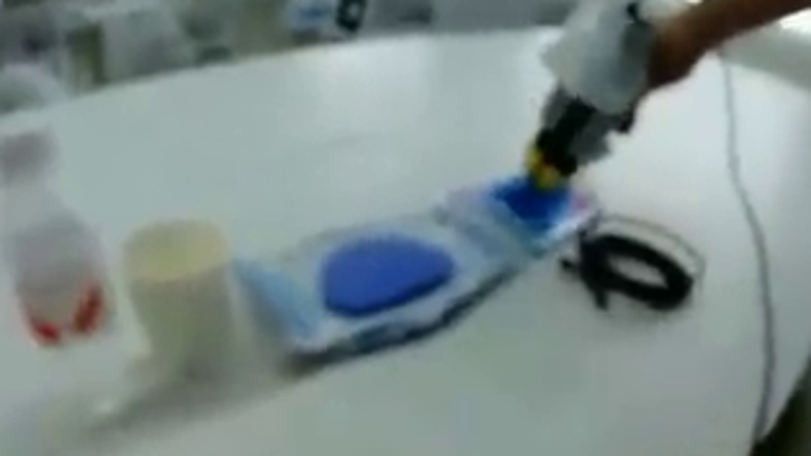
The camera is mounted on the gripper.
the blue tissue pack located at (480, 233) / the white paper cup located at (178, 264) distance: 25.6 cm
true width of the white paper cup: 5.6 cm
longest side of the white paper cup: 9.8 cm
